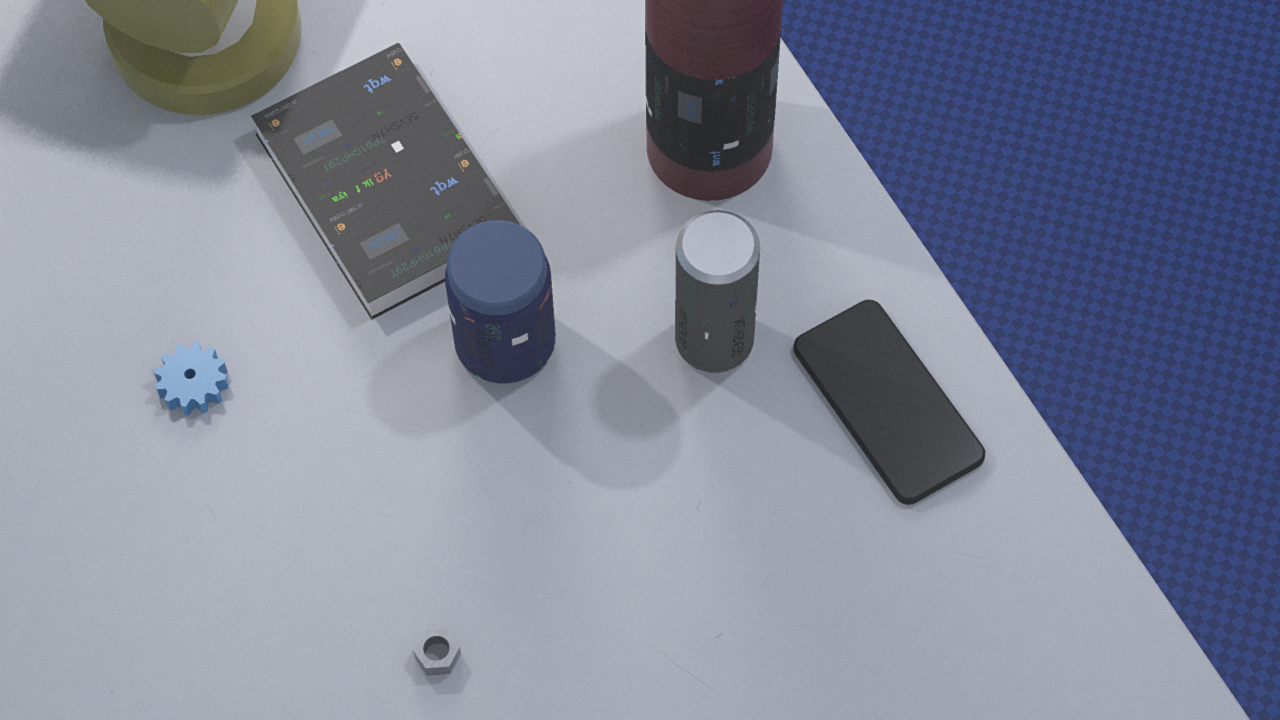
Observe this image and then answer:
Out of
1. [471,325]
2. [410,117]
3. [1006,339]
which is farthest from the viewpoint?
[1006,339]

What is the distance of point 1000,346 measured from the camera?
284.1cm

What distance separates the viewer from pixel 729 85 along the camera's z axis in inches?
68.94

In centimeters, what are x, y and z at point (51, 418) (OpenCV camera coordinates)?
(-39.0, 3.9, 181.1)

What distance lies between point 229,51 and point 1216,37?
1.45 meters

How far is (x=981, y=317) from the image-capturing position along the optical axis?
2857 millimetres

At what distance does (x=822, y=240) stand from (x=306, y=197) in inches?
13.89

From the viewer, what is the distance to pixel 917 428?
70.62 inches

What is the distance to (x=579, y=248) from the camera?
186.5 centimetres

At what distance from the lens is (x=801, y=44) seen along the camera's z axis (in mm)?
3009

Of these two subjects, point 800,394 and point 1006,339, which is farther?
point 1006,339

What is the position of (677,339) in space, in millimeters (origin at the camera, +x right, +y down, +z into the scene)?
(25, -14, 1812)

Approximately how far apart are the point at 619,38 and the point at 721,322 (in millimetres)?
286

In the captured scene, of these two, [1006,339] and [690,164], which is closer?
[690,164]

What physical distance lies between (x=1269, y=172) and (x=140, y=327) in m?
1.50

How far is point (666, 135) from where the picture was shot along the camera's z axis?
1827 mm

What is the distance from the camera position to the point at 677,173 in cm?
186.1
